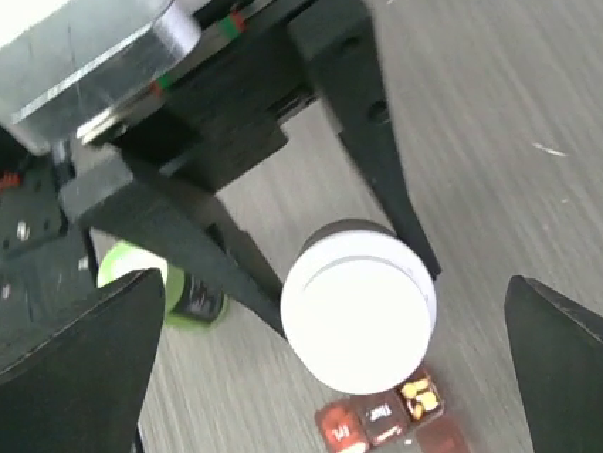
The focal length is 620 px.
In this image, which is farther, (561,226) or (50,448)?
(561,226)

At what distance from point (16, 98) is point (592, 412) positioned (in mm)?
117

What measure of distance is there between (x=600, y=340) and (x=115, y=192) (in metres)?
0.125

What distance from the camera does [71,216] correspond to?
0.557ft

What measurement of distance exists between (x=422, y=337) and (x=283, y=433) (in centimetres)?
30.9

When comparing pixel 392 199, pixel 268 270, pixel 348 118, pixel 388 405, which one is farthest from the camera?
pixel 388 405

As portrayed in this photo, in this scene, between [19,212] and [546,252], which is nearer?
[546,252]

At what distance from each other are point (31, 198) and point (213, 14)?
440 mm

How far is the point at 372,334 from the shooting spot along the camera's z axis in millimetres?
173

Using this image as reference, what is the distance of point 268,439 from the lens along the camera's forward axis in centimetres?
45.5

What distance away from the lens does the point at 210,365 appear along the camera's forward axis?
0.482 m

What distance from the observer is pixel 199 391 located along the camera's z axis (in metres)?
0.479

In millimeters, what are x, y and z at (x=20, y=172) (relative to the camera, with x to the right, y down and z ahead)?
(-249, -48, 561)

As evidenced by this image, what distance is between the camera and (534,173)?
0.457 metres

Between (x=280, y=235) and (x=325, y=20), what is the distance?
341 mm

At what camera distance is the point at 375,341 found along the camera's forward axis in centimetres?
17.3

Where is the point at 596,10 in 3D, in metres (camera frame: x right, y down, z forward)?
(0.240, -0.176, 0.479)

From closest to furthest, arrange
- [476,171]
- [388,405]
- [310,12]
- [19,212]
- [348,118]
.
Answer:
1. [310,12]
2. [348,118]
3. [388,405]
4. [476,171]
5. [19,212]

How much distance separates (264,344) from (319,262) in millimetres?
295

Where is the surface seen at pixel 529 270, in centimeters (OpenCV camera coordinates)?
(16.7, 3.2, 43.9)

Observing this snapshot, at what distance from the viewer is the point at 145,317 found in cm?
14.5

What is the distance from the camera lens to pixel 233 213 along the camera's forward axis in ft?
1.681

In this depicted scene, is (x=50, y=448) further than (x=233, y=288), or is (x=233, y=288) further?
(x=233, y=288)
